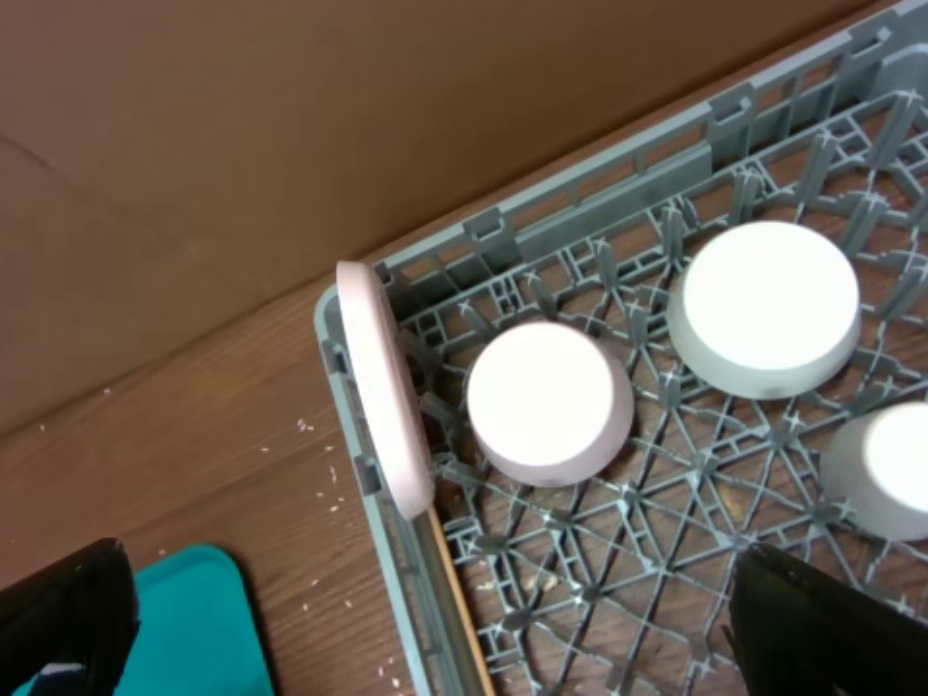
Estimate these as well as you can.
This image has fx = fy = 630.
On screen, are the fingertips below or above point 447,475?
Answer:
Below.
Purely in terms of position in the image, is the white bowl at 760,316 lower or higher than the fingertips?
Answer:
Higher.
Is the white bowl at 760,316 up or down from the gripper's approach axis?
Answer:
Down.
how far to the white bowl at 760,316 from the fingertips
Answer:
~35.3 centimeters.
